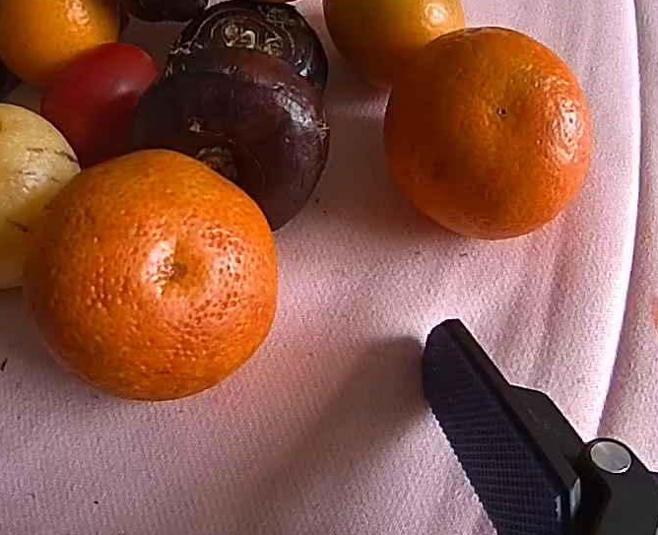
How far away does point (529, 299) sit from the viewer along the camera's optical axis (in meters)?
0.131

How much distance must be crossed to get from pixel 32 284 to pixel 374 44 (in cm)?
9.4

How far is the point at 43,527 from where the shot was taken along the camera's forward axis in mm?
105

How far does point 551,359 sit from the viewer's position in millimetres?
125

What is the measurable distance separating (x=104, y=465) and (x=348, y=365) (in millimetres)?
53

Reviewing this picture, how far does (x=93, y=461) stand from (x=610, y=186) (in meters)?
0.135

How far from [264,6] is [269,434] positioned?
0.102 meters

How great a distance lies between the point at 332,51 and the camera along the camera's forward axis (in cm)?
16.2

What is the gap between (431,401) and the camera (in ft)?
0.385

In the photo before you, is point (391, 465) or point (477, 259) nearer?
point (391, 465)

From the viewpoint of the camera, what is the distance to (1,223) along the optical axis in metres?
0.107

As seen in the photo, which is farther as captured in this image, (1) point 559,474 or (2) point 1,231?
(2) point 1,231

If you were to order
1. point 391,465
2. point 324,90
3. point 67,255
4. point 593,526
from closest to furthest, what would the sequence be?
point 593,526, point 67,255, point 391,465, point 324,90

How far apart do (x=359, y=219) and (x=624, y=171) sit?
2.85 inches

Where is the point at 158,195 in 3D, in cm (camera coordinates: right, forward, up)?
(-2.8, 9.7, 1.2)

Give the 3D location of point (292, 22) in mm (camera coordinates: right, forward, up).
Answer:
(-8, 141, 60)

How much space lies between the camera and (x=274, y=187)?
12.0 centimetres

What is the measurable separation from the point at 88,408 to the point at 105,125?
63mm

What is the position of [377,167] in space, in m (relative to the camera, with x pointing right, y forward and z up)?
(0.012, 0.146, 0.024)

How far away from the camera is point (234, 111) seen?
0.112 metres

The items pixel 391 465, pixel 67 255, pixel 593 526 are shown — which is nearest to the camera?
pixel 593 526

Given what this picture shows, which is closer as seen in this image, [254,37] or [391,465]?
[391,465]

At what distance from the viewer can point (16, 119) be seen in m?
0.112
